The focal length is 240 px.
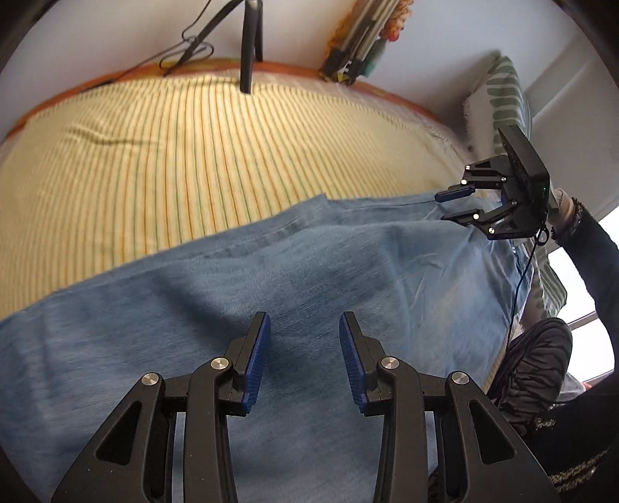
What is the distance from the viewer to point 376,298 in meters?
0.16

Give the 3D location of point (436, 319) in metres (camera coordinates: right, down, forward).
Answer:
(0.114, 0.055, 0.181)

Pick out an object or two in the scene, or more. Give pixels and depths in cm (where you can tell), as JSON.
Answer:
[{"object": "black tripod leg", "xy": [250, 43]}, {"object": "green-patterned pillow", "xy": [499, 97]}, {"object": "yellow striped cover", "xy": [174, 147], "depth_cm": 16.8}]

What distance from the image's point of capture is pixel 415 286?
184 millimetres

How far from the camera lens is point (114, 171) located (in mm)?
138

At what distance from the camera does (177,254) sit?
13.1 cm

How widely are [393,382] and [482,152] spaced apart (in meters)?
0.80

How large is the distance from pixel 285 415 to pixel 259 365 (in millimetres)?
58

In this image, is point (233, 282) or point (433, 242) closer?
point (233, 282)

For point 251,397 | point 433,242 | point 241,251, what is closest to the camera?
point 251,397

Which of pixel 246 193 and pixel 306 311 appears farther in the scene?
pixel 246 193

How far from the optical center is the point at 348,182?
22.5 centimetres

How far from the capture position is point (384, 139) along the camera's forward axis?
30.4cm

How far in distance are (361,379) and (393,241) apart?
0.436ft

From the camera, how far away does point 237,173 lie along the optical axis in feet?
0.59

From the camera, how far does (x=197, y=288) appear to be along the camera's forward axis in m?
0.12

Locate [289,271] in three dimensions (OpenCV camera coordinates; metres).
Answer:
(-0.010, 0.009, 0.147)

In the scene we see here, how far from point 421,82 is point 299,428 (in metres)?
0.81
